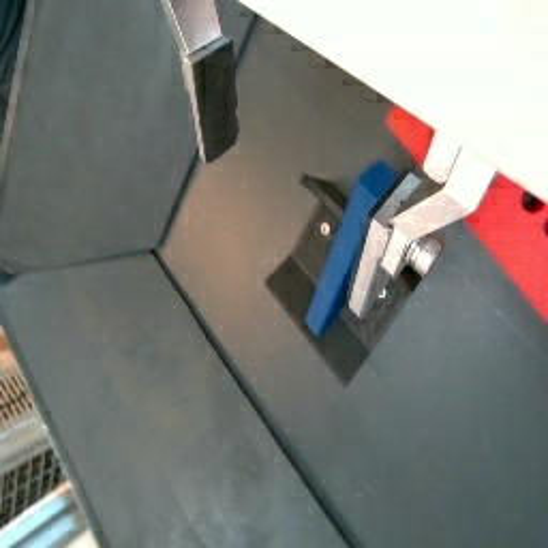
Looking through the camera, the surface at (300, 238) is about 38 centimetres away.
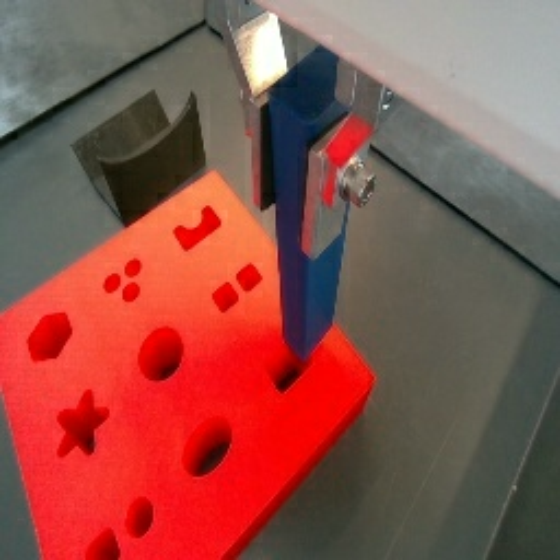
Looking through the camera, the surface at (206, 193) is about 35 centimetres away.
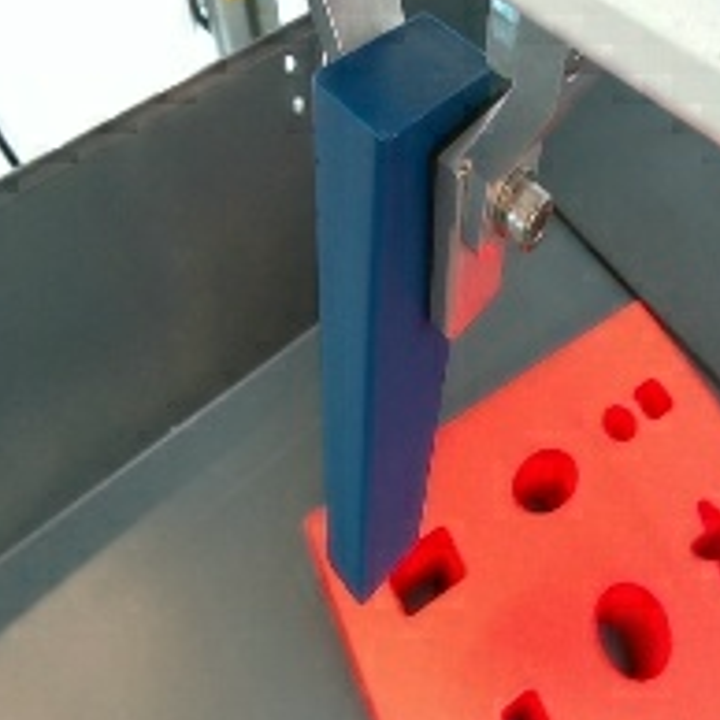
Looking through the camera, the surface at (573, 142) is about 45 centimetres away.
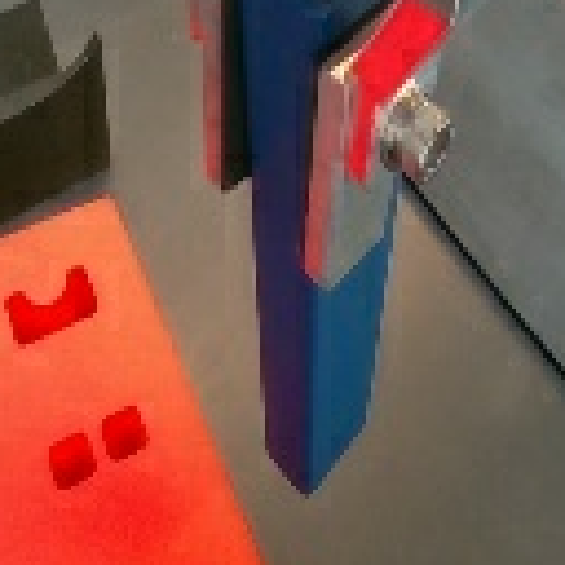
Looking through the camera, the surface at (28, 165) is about 42 centimetres away.
